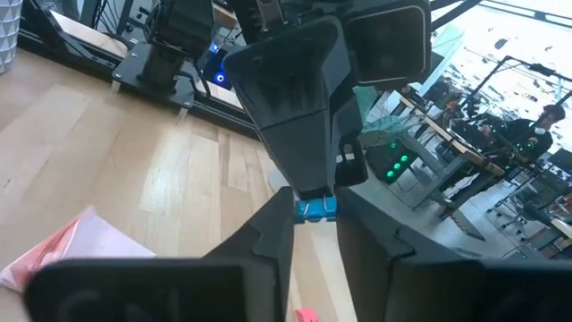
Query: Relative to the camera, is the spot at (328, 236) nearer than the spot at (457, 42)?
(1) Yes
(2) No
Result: 1
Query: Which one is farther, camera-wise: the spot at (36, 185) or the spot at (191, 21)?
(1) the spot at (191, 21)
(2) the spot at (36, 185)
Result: 1
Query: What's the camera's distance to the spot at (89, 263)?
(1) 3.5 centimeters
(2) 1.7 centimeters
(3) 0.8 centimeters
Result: 1
